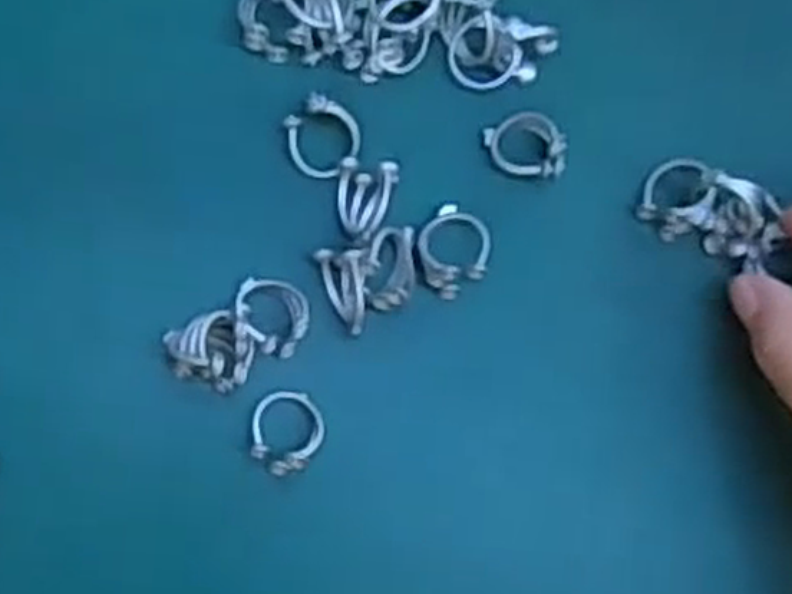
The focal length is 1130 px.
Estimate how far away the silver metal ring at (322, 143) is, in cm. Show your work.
Edge pixels: (321, 95), (321, 181)
Actual span ≈ 2.5 cm
Span in pixels = 181 - 95 = 86 px
Depth = focal length × actual span / span in pixels = 1130 × 2.5 / 86 = 32.8 cm
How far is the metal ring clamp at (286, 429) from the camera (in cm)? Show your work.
Edge pixels: (285, 389), (285, 478)
Actual span ≈ 2.6 cm
Span in pixels = 478 - 389 = 89 px
Depth = focal length × actual span / span in pixels = 1130 × 2.6 / 89 = 33.0 cm
